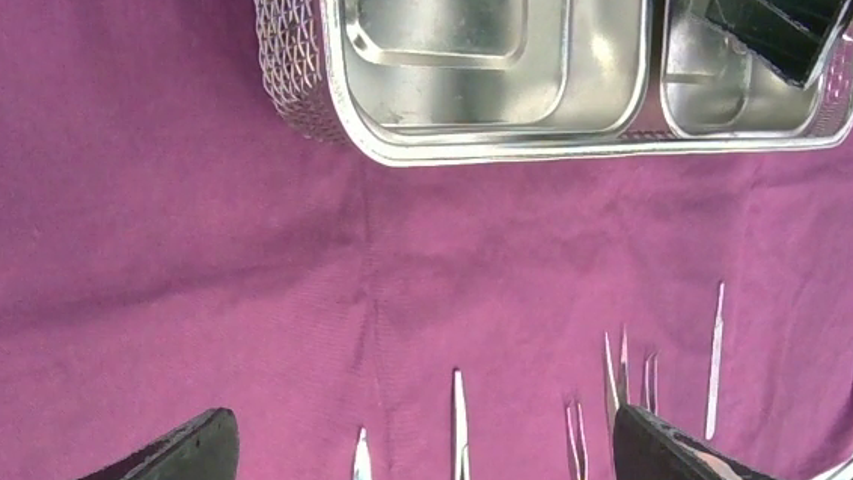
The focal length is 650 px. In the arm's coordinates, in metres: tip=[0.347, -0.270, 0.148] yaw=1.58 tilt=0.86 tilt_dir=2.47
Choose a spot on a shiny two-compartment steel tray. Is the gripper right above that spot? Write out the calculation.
Shiny two-compartment steel tray: at (440, 68)
Where the gripper would land: (224, 319)
Error right in the picture ~ 0.098 m
Error up in the picture ~ 0.097 m
Picture right, in the arm's axes = (cos(yaw), sin(yaw)) = (cos(1.58), sin(1.58)) = (-0.009, 1.000)
Picture up, in the arm's axes = (-sin(yaw), cos(yaw)) = (-1.000, -0.009)
Move = error right * picture right + error up * picture up = 0.098 * (-0.009, 1.000) + 0.097 * (-1.000, -0.009) = (-0.098, 0.097) m
New position = tip + move = (0.347, -0.270) + (-0.098, 0.097) = (0.249, -0.173) m
Length of the move = sqrt((-0.098)**2 + 0.097**2) = 0.138 m
Lined up (within 0.02 m)? 0.138 >= 0.02, so no
